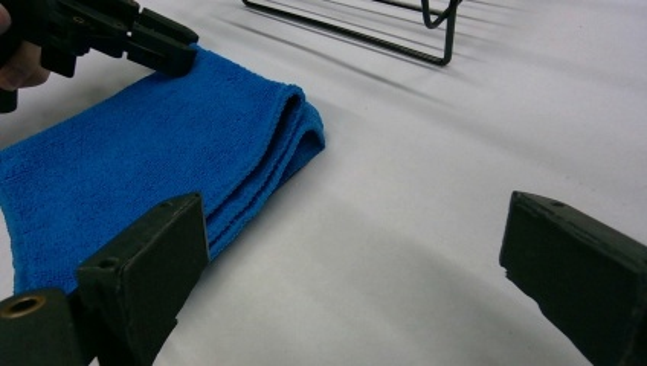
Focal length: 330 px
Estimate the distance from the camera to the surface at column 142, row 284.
6.2 cm.
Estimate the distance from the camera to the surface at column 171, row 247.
7.2 cm.
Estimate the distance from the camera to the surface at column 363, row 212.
15.3 cm.
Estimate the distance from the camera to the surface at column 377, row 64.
21.0 cm.
